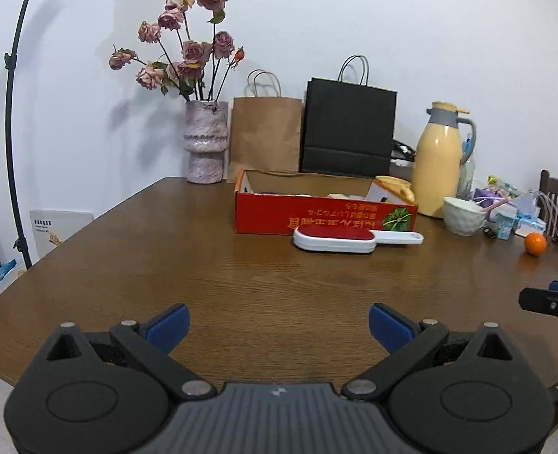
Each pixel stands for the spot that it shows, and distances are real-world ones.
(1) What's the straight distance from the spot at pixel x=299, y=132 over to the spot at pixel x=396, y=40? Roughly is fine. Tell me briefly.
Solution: Straight line: 471 millimeters.
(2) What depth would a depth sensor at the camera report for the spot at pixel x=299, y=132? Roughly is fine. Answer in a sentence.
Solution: I'd say 766 millimeters.
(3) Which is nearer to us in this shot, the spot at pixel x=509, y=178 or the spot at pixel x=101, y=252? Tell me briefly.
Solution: Closer: the spot at pixel x=101, y=252
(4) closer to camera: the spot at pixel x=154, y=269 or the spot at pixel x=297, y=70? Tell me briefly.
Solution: Looks like the spot at pixel x=154, y=269.
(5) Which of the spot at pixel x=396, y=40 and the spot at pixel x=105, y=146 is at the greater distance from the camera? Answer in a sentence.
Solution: That would be the spot at pixel x=105, y=146.
